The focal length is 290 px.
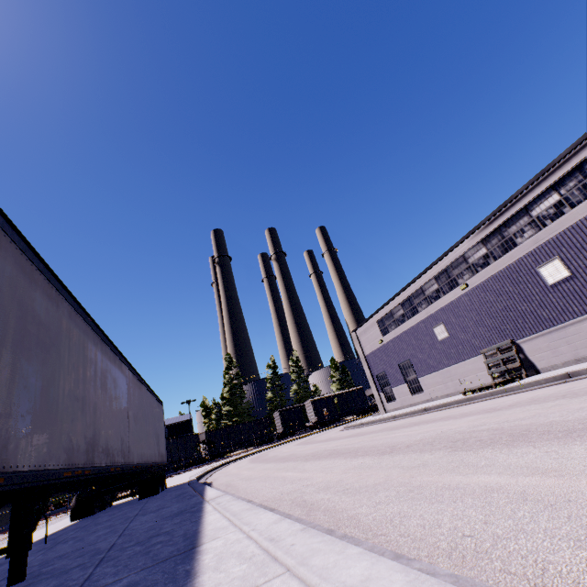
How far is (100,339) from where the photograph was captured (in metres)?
6.32

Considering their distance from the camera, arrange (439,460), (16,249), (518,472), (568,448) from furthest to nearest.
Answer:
(439,460) > (16,249) > (568,448) > (518,472)

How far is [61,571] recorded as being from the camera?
3.07 metres

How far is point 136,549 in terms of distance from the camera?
10.0 feet

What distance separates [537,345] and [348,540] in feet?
53.9

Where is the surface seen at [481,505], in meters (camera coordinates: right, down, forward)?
(1.49, 1.69, 2.33)

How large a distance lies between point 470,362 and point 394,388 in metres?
7.92

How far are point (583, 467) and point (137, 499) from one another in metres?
13.7

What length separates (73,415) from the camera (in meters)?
4.55

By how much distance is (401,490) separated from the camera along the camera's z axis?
3.37m

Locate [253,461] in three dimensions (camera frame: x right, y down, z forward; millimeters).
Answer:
(-2464, 10394, 18125)

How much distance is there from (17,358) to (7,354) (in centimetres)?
19

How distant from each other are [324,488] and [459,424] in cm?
458

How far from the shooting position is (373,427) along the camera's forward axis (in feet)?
53.0

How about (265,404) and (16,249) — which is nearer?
(16,249)

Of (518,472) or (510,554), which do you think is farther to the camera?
(518,472)

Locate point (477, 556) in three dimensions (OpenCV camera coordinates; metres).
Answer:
(1.06, 1.51, 1.69)

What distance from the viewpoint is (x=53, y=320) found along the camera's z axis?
430cm

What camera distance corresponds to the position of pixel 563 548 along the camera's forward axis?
1.53 meters

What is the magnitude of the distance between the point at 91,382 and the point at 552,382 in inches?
531

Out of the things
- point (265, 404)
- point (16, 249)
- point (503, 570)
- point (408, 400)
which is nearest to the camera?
point (503, 570)

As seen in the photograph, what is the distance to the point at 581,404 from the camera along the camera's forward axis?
5246 millimetres

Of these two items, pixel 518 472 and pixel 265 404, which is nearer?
pixel 518 472
